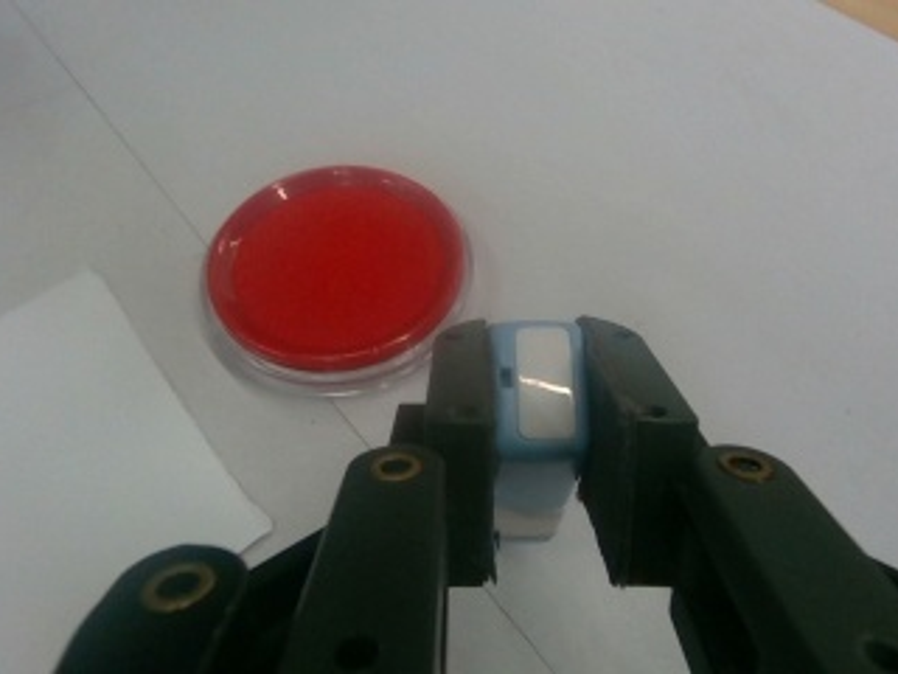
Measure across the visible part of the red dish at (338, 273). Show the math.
True size: about 7.5 cm
Opposite edges: (252, 359), (423, 188)
Apparent size = sqrt((423 - 252)^2 + (359 - 188)^2) = 242 px
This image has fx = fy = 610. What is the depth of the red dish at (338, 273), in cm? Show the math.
Distance from the camera = focal length * true size / apparent size = 610 * 7.5 / 242 = 18.9 cm
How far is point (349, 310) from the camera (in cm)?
17.3
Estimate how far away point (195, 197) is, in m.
0.211
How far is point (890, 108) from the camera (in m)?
0.251
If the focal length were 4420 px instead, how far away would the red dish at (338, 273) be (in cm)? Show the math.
Distance from the camera = focal length * true size / apparent size = 4420 * 7.5 / 242 = 137.0 cm
